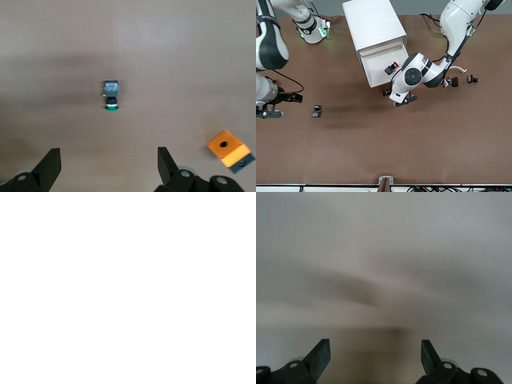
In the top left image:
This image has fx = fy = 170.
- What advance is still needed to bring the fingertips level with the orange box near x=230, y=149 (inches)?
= 10.4
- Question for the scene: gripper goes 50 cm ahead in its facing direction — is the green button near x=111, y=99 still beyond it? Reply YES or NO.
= NO
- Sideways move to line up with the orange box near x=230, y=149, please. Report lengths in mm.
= right by 311
